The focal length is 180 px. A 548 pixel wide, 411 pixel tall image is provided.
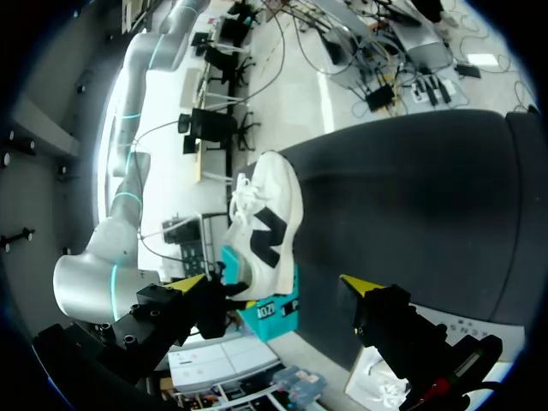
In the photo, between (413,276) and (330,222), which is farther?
(330,222)

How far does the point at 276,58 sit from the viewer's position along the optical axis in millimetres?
1829

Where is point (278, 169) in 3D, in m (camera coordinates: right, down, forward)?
(0.005, -0.073, 0.313)

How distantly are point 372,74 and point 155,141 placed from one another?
10.588 feet

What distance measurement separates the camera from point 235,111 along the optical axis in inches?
122.88

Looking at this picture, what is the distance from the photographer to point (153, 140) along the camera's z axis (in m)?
2.467

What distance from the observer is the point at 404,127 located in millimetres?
252

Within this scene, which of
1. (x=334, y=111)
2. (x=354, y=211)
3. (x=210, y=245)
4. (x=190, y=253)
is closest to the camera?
(x=354, y=211)

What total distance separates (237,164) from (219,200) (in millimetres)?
744

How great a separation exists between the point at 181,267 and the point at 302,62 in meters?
3.346

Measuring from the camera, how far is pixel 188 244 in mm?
2615

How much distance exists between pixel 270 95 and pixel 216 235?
8.302 ft

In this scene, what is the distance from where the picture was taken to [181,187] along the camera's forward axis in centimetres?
283.2

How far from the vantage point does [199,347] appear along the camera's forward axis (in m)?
2.379

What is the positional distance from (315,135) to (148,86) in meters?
3.366

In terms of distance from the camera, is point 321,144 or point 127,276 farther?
point 321,144

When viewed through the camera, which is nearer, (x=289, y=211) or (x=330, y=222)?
(x=289, y=211)

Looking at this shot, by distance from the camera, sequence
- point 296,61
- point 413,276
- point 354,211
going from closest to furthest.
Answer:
1. point 413,276
2. point 354,211
3. point 296,61

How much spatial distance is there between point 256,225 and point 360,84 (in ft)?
3.637

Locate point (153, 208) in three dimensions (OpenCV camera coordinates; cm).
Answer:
(-207.2, -3.8, 257.6)

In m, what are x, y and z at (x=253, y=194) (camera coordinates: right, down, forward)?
(-0.037, -0.027, 0.307)

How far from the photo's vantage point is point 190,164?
289.1 centimetres

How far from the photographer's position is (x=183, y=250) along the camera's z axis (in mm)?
2573
